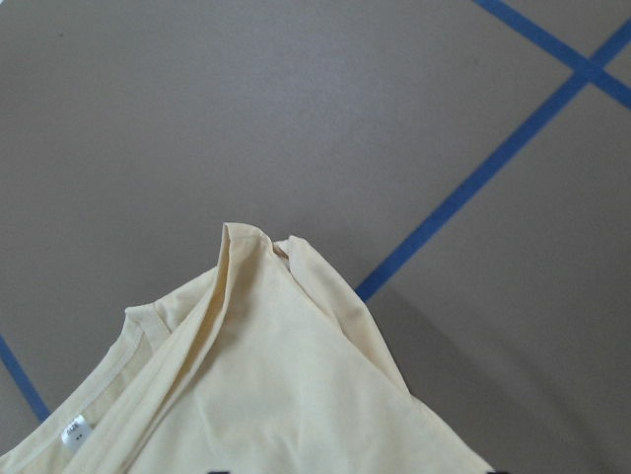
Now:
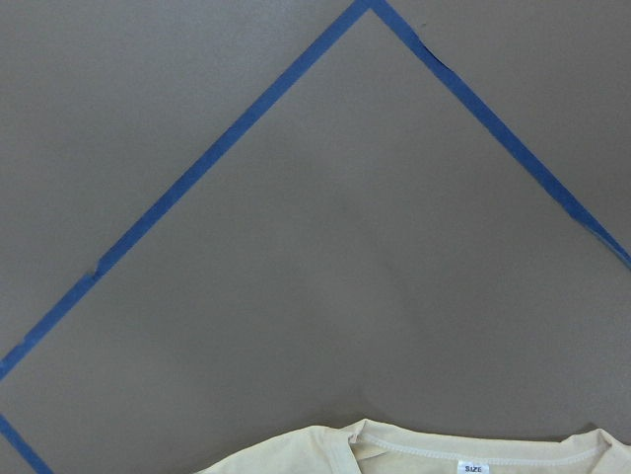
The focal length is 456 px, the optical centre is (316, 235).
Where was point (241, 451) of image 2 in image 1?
out of view
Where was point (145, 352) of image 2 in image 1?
out of view
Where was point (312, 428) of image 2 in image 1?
out of view
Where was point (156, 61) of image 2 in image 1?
[341, 153]
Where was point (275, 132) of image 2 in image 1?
[483, 223]
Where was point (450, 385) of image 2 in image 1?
out of view
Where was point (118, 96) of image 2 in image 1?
[300, 190]
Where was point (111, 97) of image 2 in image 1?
[293, 192]
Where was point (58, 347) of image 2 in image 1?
out of view
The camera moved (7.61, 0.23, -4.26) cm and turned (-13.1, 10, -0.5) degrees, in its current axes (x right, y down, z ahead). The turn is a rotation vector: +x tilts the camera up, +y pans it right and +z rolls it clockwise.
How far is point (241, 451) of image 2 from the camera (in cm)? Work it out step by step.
In image 1: out of view, so can't triangulate
Depth by eye ≈ 31.0 cm
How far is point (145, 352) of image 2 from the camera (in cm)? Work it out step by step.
In image 1: out of view, so can't triangulate
Depth by eye ≈ 31.4 cm
